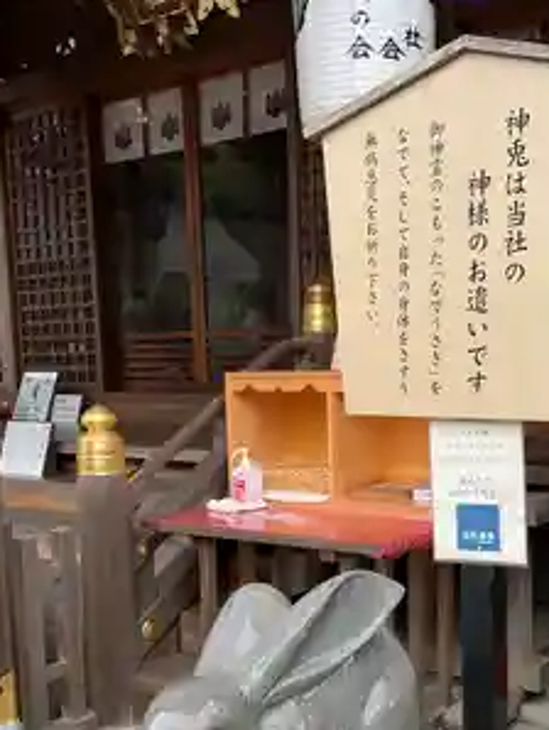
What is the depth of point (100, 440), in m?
3.906
